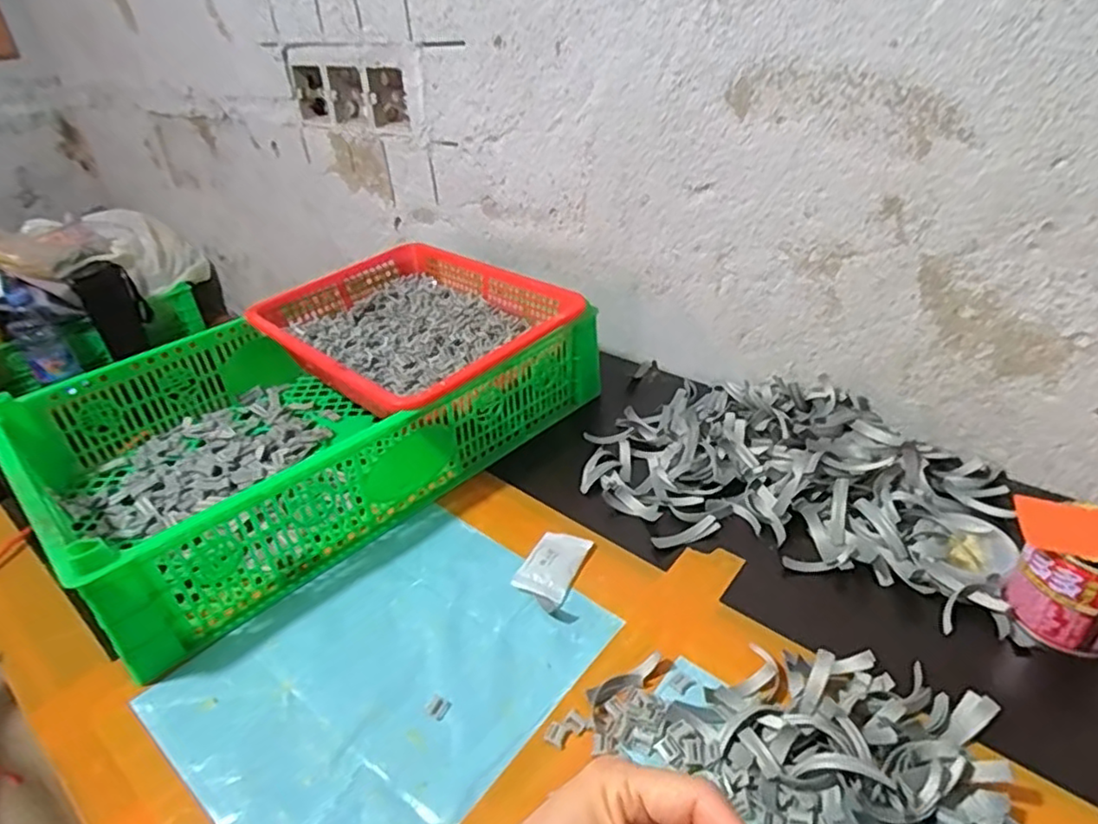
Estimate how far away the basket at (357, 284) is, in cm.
67.0
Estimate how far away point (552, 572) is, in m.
0.487
